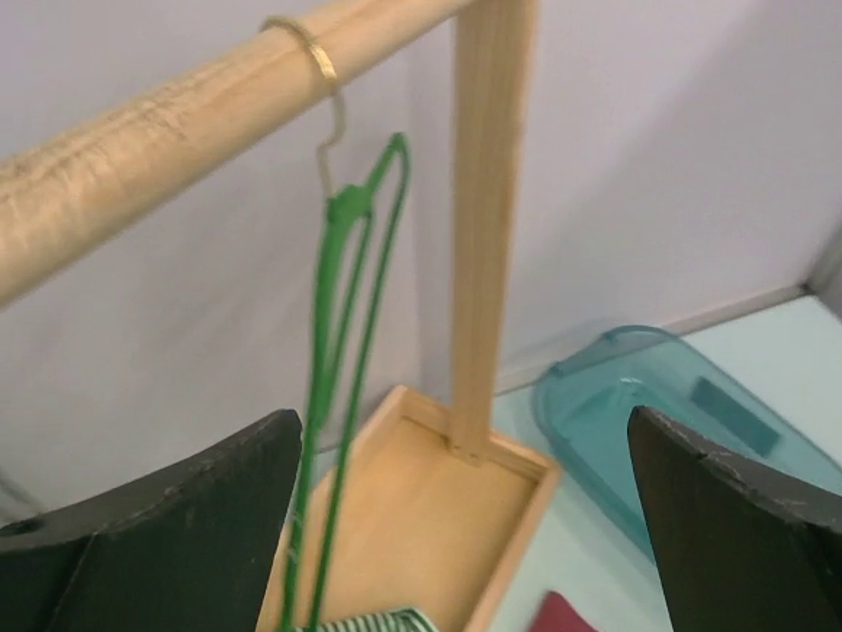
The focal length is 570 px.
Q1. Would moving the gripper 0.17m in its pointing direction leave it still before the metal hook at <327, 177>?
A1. yes

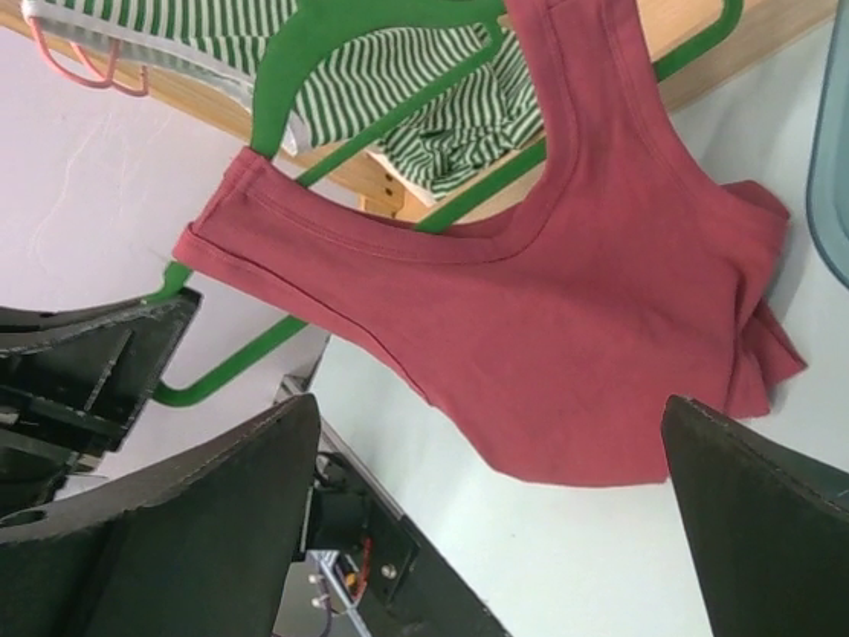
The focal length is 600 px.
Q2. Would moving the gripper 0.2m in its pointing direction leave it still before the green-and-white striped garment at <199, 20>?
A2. yes

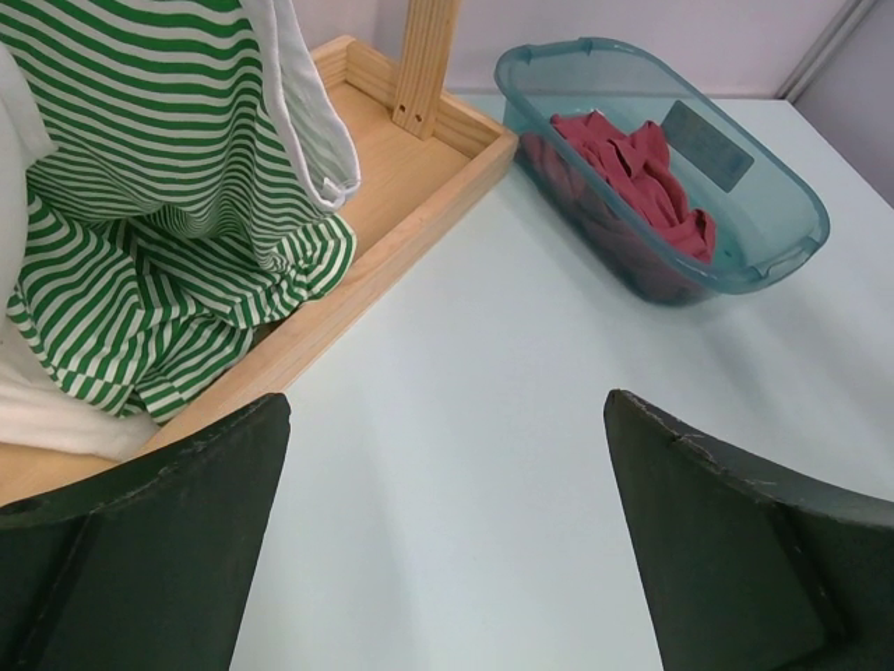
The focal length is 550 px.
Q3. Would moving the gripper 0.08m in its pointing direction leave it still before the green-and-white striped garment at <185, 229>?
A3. yes

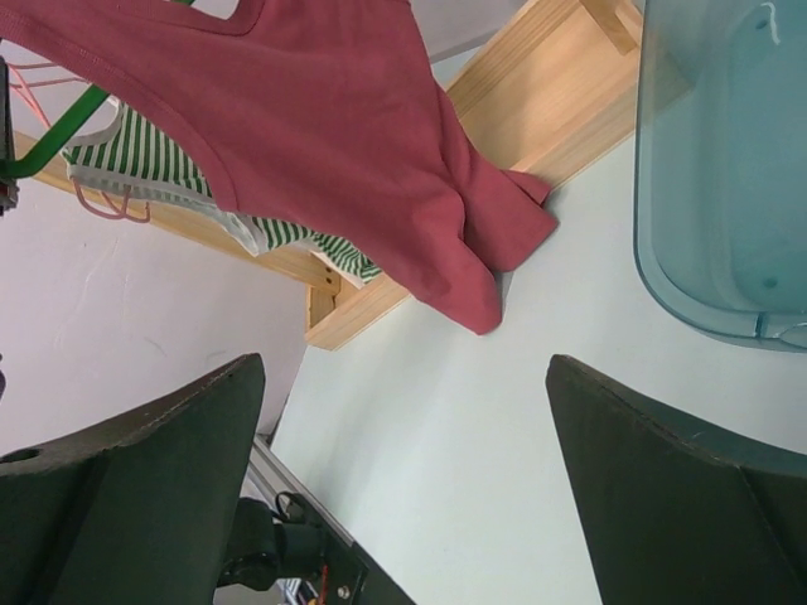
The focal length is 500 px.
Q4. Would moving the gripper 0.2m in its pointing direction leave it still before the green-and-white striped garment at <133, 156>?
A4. yes

